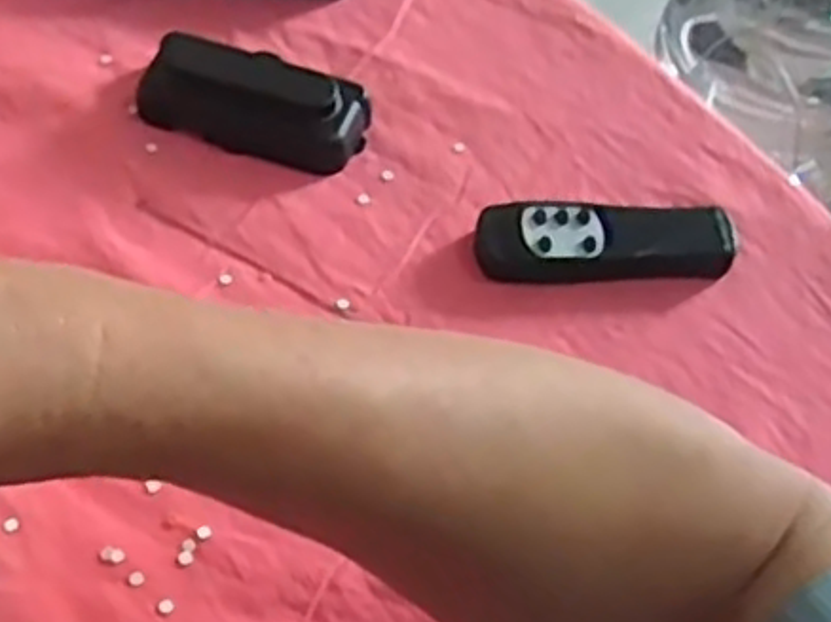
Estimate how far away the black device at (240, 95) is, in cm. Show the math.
Edge pixels: (143, 74), (366, 134)
True size across the line of sight ≈ 11.0 cm
Size in the image = √((366 − 143)² + (134 − 74)²) = 231 px
Focal length ≈ 1140 px
Distance from the camera = focal length × true size / size in the image = 1140 × 11.0 / 231 = 54.3 cm
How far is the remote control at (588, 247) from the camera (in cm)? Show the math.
Edge pixels: (473, 244), (737, 244)
True size across the line of sight ≈ 11.8 cm
Size in the image = 737 − 473 = 264 px
Distance from the camera = focal length × true size / size in the image = 1140 × 11.8 / 264 = 51.0 cm
